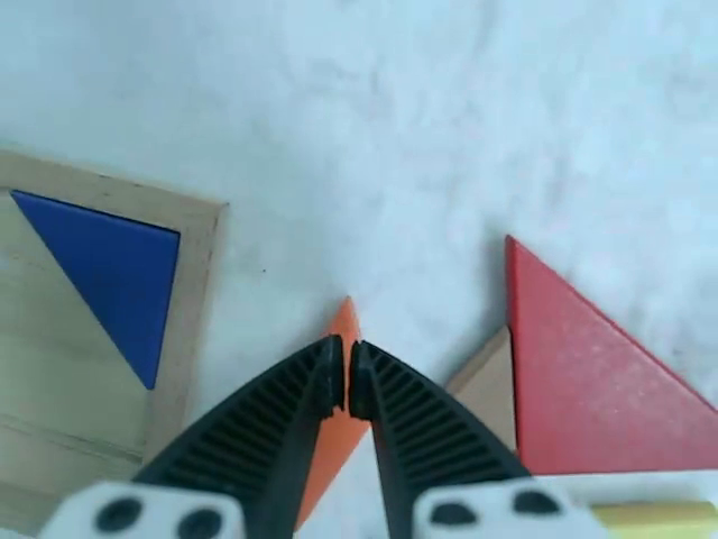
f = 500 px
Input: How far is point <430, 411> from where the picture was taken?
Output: ~9.9 cm
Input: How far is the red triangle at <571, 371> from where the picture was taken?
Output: ~13.2 cm
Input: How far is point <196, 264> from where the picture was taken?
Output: ~13.4 cm
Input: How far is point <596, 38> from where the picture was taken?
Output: ~11.6 cm
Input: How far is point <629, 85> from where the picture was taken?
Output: ~11.8 cm
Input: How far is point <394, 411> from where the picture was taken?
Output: ~10.0 cm
